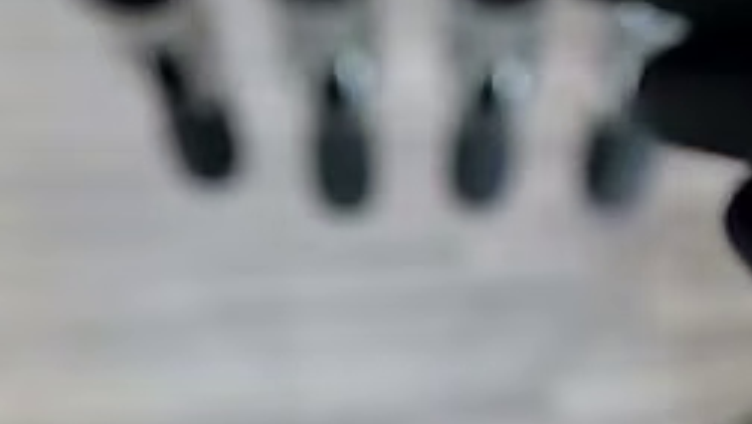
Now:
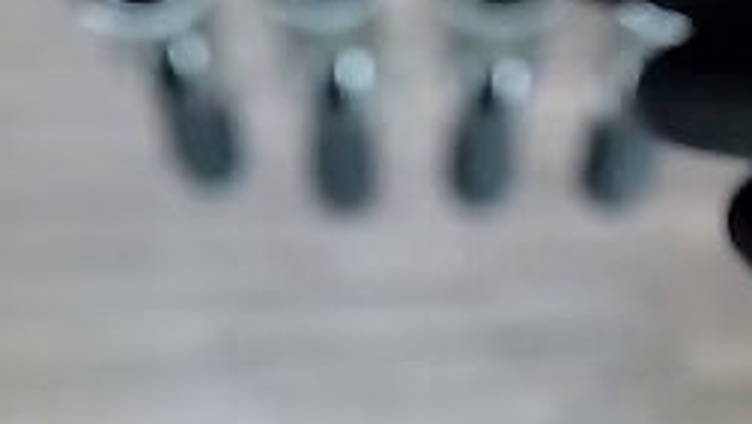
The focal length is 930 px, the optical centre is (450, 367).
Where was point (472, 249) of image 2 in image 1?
[447, 212]
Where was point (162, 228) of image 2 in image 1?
[160, 199]
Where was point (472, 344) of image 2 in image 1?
[450, 299]
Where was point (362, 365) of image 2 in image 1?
[348, 320]
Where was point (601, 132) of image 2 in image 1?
on the gripper
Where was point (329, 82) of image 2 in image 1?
on the gripper
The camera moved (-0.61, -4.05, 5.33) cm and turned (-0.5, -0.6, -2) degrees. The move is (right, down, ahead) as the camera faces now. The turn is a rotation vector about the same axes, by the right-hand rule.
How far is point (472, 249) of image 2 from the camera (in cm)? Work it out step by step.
In image 1: (447, 212)
Lens distortion: small
Without the rotation = (447, 212) rotated by (0.5, 0.6, 2) degrees = (462, 204)
Parallax in y = 204 - 249 = -45 px
Pixels from centre = 204 - 367 = -163 px
Depth = (focal length · move down - pixels from centre · move ahead) / parallax = (930 · (-4.05) - (-163) · 5.33) / (-45) = (-3766.5 - (-868.79)) / (-45) = -2897.71 / (-45) = 64.4 cm
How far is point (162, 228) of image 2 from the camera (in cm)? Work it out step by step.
In image 1: (160, 199)
Lens distortion: small
Without the rotation = (160, 199) rotated by (0.5, 0.6, 2) degrees = (176, 181)
Parallax in y = 181 - 228 = -47 px
Pixels from centre = 181 - 367 = -186 px
Depth = (focal length · move down - pixels from centre · move ahead) / parallax = (930 · (-4.05) - (-186) · 5.33) / (-47) = (-3766.5 - (-991.38)) / (-47) = -2775.12 / (-47) = 59.0 cm
